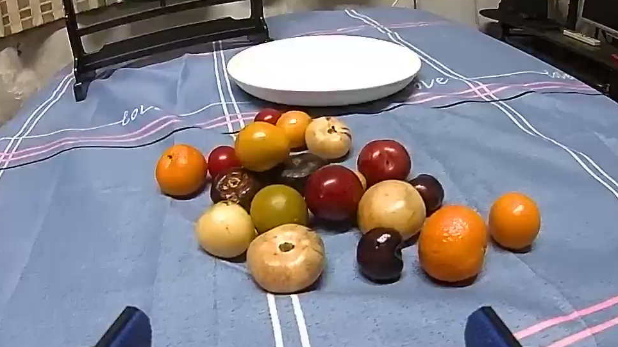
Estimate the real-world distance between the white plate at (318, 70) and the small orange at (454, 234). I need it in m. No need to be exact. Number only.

0.39

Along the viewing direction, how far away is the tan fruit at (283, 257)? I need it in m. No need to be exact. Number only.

0.22

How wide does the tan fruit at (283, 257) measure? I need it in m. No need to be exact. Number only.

0.05

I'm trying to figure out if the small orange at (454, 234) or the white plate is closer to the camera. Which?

small orange

